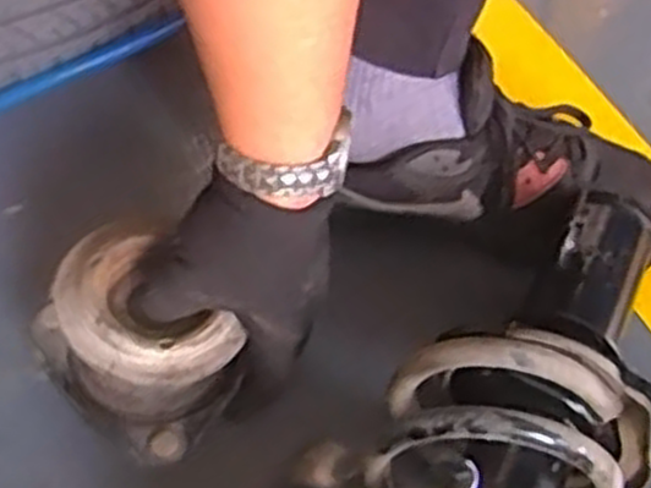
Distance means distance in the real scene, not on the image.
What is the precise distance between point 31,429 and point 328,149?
9.30 inches

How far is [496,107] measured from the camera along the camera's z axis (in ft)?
1.855

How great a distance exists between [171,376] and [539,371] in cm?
18.1

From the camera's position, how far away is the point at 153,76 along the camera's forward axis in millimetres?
742

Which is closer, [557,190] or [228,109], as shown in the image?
[228,109]

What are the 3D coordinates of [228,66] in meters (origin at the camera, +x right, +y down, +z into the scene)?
(-0.041, -0.075, 0.402)

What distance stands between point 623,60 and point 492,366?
1.361ft

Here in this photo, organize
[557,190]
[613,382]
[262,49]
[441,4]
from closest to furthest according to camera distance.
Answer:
[262,49] → [613,382] → [441,4] → [557,190]

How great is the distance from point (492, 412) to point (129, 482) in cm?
21.9

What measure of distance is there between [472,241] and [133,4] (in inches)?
11.52

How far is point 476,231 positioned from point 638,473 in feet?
0.666

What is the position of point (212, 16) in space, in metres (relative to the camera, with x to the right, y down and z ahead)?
(-0.046, -0.092, 0.386)

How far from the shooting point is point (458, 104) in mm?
561

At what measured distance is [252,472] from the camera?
543mm

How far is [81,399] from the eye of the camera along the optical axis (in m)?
0.519

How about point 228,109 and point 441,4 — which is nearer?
point 228,109

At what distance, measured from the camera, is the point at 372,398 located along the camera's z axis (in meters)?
0.567

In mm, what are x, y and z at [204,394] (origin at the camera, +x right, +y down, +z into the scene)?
(-63, 79, 514)

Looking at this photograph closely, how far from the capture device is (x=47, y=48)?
63.9 cm

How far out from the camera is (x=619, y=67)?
766mm

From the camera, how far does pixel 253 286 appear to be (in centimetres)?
47.2

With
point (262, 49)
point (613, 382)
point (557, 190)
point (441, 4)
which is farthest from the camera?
point (557, 190)
